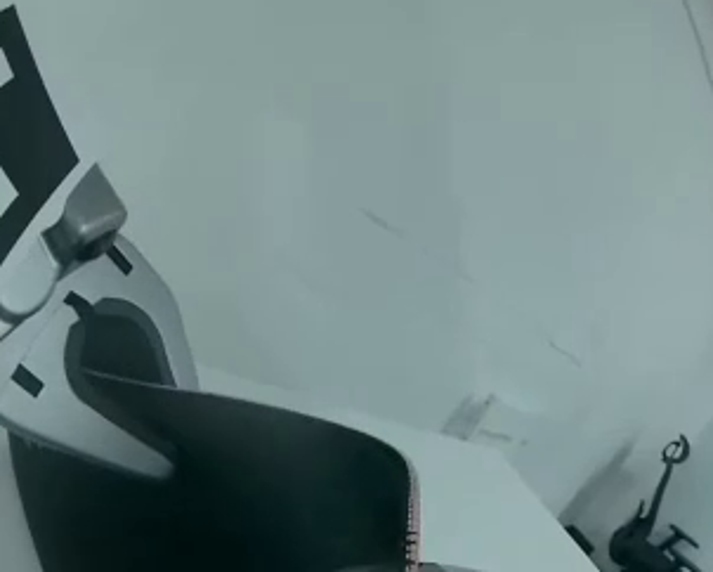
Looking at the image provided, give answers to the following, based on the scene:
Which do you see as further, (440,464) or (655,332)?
(655,332)

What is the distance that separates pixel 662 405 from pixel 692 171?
1594 millimetres

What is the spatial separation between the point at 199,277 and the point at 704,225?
178.9cm

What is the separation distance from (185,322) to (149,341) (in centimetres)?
50.5

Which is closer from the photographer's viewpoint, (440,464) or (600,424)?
(440,464)

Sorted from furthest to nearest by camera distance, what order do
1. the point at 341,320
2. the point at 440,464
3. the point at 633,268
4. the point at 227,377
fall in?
the point at 633,268, the point at 341,320, the point at 440,464, the point at 227,377

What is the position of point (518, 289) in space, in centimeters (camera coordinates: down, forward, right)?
(-0.4, 87.2, 41.3)

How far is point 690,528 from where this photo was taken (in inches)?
51.94

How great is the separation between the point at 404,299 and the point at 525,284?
0.351 meters

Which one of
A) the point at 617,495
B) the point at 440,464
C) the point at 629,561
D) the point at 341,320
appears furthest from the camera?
the point at 617,495

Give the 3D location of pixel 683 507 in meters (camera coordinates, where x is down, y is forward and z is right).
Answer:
(1.340, 1.426, 2.145)

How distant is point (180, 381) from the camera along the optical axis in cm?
17.4

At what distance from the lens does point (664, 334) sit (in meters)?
1.312

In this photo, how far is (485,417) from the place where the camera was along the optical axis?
3.027 ft

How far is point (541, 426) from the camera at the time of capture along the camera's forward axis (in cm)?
117.5

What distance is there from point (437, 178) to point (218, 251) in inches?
16.50

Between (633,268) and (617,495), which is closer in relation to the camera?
(633,268)

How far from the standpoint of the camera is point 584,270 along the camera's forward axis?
940mm

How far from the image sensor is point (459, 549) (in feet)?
1.208

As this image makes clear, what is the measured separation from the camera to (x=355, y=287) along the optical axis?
2.356 ft

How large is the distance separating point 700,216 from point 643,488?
6.226 feet

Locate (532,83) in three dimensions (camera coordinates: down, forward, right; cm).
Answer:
(-44.1, 68.1, 34.1)

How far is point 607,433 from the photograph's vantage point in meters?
1.484
